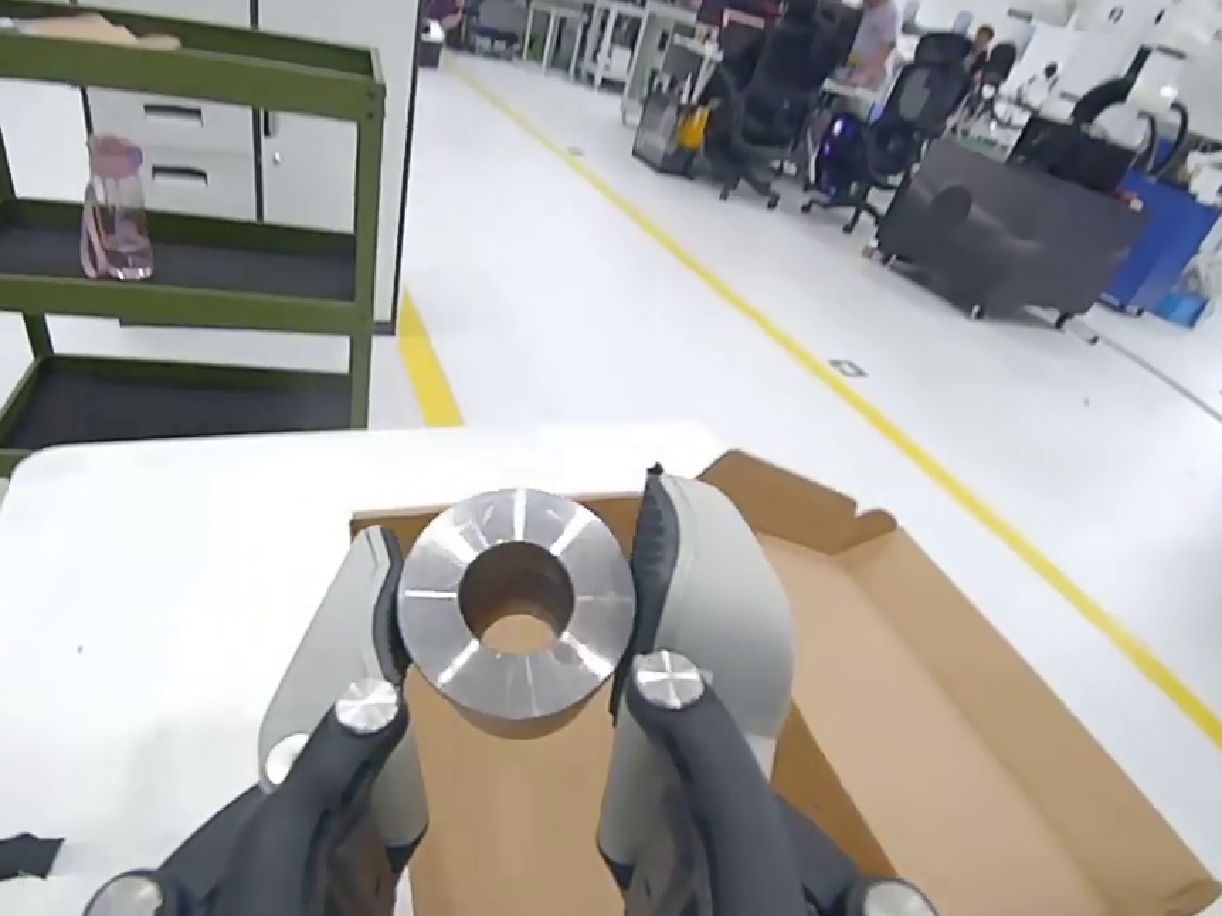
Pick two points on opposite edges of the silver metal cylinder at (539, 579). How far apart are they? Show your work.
Actual size ≈ 3.9 cm
Endpoints: (434, 685), (600, 519)
Size in the image = sqrt((600 - 434)^2 + (685 - 519)^2) = 235 px
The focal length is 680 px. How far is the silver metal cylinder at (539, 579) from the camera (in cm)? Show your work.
Distance = focal length * actual size / size in the image = 680 * 3.9 / 235 = 11.3 cm
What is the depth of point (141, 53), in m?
0.78
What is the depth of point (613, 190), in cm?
330.9
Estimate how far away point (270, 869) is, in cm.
6.8
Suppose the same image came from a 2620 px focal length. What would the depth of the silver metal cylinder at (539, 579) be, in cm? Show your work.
Distance = focal length * actual size / size in the image = 2620 * 3.9 / 235 = 43.5 cm
